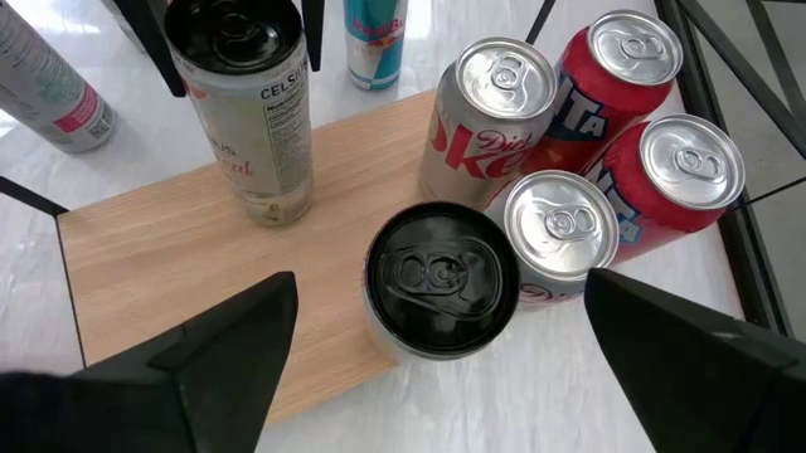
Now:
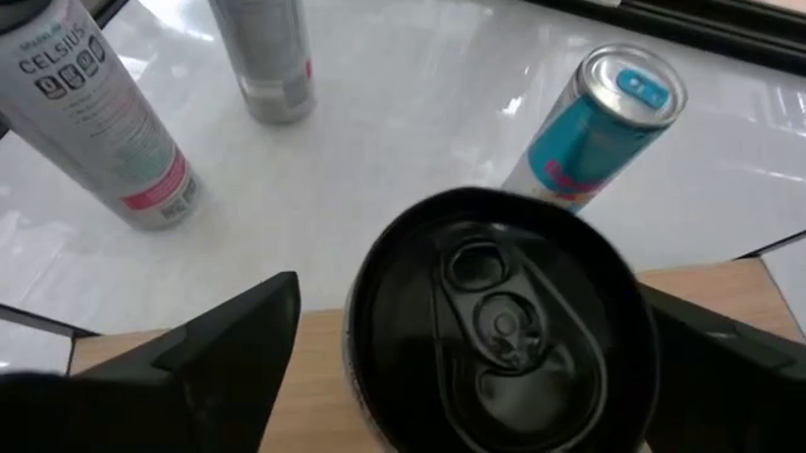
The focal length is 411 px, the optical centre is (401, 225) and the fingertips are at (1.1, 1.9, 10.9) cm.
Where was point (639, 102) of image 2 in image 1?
out of view
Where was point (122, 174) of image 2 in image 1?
[46, 98]
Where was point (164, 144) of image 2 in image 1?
[71, 73]
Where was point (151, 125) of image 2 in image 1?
[55, 58]
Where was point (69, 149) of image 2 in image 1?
[1, 80]
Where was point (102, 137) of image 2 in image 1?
[22, 67]
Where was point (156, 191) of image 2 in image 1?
[79, 113]
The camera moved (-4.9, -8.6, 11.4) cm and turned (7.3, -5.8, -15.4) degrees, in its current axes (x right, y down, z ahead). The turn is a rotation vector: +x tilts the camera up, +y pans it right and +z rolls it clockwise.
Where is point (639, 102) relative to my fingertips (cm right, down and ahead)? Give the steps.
Match in image 1: out of view, so can't triangulate
Depth ≈ 18.9 cm
Right of the camera = (x - centre x) · depth / focal length = (639 - 401) · 18.9 / 411 = 10.9 cm
Down from the camera = (y - centre y) · depth / focal length = (102 - 225) · 18.9 / 411 = -5.7 cm
Offset = (right, down, depth) - fingertips = (10.9, -5.7, 18.9) - (1.1, 1.9, 10.9) = (9.8, -7.6, 8.0) cm
Between the fingers? no
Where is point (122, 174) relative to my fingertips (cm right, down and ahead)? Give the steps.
Match in image 1: (46, 98)
Lens distortion: small
With the camera's turn undone = (46, 98) rotated by (-7.3, 5.8, 15.4) degrees = (158, 86)
Shift in y = 86 - 174 = -88 px
Pixels from centre = 86 - 225 = -139 px
Depth = (focal length · move down - pixels from centre · move ahead) / shift = (411 · (-8.6) - (-139) · 11.4) / (-88) = (-3534.6 - (-1584.6)) / (-88) = -1950 / (-88) = 22.2 cm
Right of the camera ≈ -15.3 cm
Down from the camera ≈ -2.8 cm
Offset = (right, down, depth) - fingertips = (-15.3, -2.8, 22.2) - (1.1, 1.9, 10.9) = (-16.4, -4.7, 11.3) cm
Between the fingers? no
